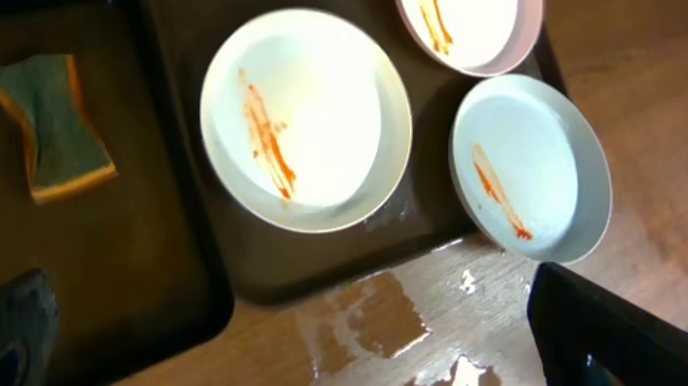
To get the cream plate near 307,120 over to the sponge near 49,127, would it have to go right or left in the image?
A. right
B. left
B
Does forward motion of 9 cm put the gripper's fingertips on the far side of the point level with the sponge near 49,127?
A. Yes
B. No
B
